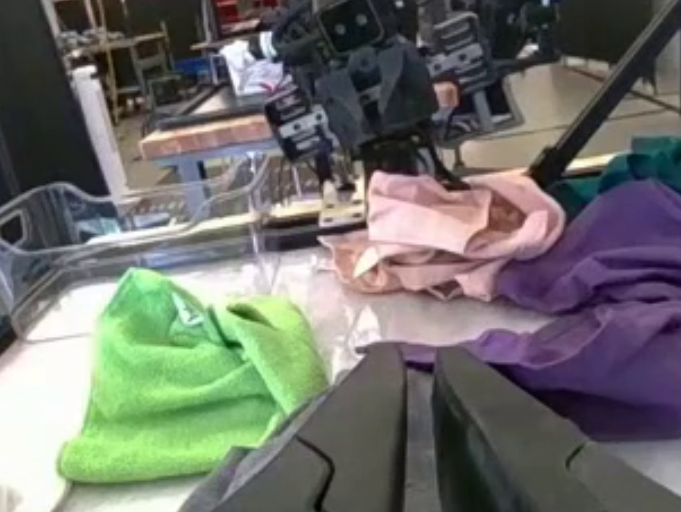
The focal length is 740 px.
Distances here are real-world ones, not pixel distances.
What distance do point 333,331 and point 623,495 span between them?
0.51 metres

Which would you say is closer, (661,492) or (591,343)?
(661,492)

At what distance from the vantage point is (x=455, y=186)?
622 millimetres

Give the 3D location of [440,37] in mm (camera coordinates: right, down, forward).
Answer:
(77, -168, 561)

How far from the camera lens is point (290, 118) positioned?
0.60 metres

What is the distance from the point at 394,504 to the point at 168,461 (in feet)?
1.26

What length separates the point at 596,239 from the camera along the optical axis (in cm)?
52.4

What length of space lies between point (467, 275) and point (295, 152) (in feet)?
0.57

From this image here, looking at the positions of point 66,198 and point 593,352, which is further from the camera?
point 66,198

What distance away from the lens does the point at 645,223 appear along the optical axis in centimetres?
52.1

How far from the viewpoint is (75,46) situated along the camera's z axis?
4826 millimetres

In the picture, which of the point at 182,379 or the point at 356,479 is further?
the point at 182,379

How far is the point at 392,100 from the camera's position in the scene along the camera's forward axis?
0.54 m

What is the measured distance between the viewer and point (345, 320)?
0.58m

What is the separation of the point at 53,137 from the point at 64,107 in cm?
16.4

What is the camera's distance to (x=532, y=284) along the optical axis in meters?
0.52

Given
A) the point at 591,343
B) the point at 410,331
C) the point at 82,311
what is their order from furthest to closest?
the point at 82,311 → the point at 410,331 → the point at 591,343

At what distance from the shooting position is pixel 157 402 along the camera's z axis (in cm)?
45.4

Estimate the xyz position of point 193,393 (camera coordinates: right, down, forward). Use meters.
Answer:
(-0.091, 0.085, 0.456)

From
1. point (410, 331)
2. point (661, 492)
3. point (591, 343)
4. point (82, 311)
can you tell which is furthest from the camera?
point (82, 311)

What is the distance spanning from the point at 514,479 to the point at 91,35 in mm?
5249

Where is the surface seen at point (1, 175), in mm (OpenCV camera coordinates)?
(-1577, -373, 3438)

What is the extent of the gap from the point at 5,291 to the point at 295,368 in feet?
1.07
